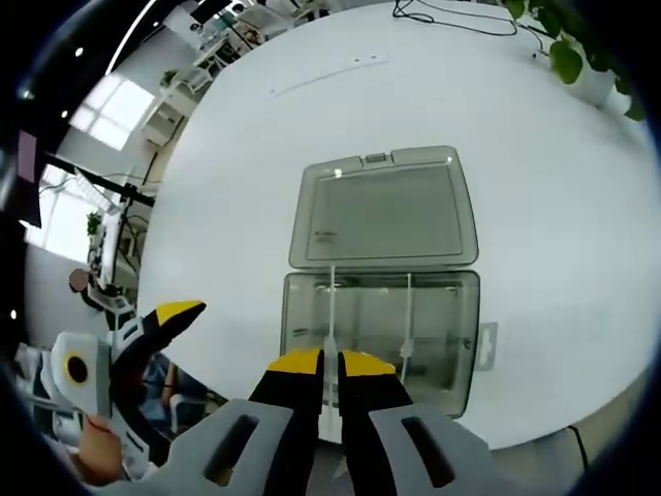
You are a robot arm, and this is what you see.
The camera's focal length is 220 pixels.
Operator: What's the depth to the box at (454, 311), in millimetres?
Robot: I'd say 166 millimetres.
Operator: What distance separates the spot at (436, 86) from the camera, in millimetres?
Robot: 219 millimetres from the camera.
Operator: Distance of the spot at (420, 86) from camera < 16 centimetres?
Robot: No
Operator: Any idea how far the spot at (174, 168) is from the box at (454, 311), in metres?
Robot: Looks like 0.765 metres.
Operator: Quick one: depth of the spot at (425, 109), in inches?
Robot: The spot at (425, 109) sits about 8.6 inches away.
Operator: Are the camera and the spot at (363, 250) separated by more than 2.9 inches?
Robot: Yes
